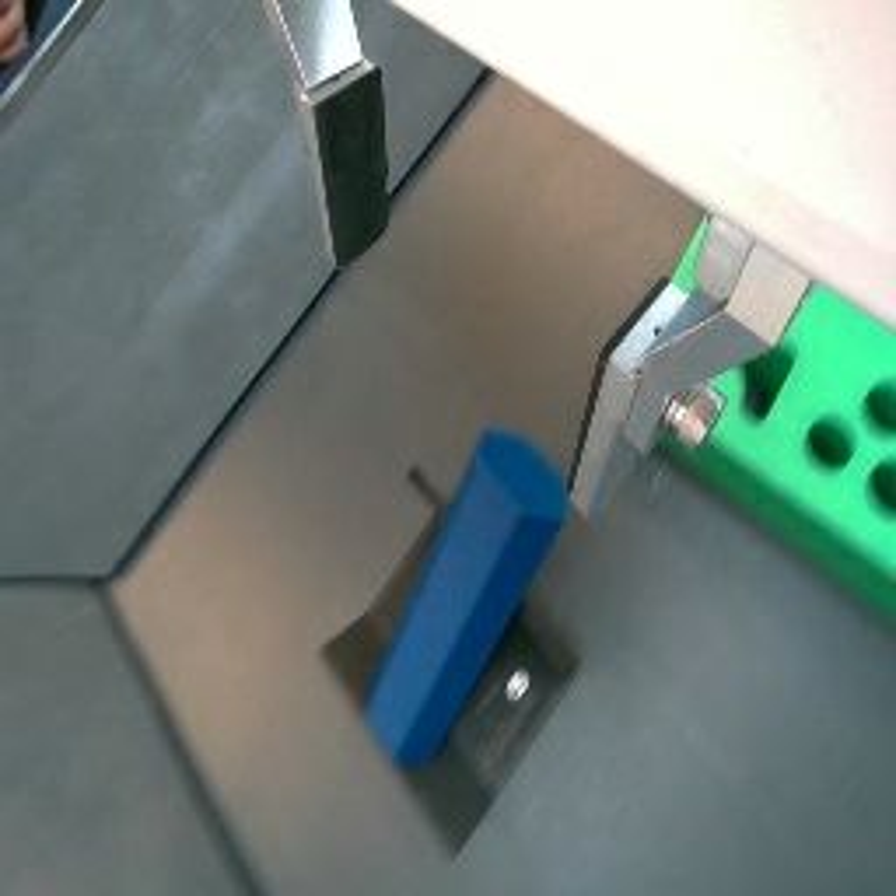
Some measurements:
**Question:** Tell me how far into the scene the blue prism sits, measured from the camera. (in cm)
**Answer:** approximately 23.7cm

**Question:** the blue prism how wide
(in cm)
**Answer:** approximately 4.9cm

